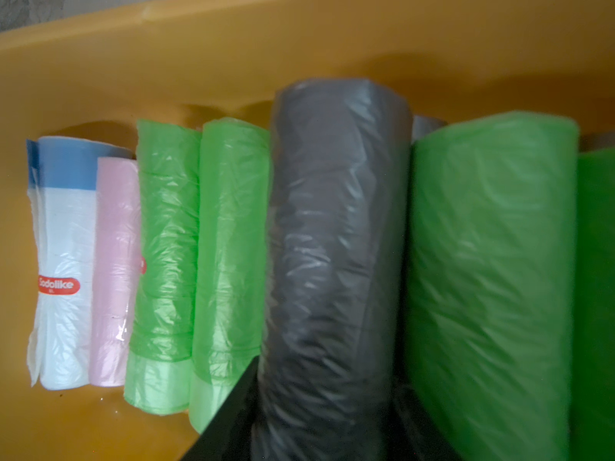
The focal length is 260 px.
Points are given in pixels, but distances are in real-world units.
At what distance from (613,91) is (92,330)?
0.958 ft

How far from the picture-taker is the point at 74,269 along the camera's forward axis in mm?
169

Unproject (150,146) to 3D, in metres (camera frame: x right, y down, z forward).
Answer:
(-0.084, -0.042, 0.142)

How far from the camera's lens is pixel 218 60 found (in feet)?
0.403

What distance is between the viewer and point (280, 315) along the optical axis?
2.98 inches

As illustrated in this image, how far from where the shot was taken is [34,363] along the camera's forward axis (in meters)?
0.174

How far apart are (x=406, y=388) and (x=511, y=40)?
0.118 meters

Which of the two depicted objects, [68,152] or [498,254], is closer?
[498,254]

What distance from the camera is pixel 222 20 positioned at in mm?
101

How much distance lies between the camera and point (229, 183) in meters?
0.129

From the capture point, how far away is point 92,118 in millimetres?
190

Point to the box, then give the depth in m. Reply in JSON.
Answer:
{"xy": [316, 40], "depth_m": 0.104}

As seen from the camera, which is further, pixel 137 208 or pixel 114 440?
pixel 114 440

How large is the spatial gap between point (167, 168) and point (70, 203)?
0.247 feet

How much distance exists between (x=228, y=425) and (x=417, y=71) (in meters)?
0.139

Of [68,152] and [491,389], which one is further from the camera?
[68,152]

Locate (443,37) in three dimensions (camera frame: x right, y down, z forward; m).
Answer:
(0.051, -0.067, 0.093)

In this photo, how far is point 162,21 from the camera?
0.105 metres
